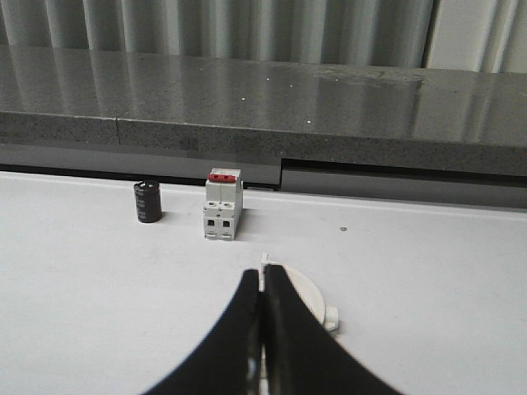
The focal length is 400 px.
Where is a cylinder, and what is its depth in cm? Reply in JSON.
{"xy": [146, 189], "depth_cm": 49.2}
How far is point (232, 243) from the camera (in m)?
0.476
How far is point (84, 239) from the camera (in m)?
0.472
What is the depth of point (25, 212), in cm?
51.8
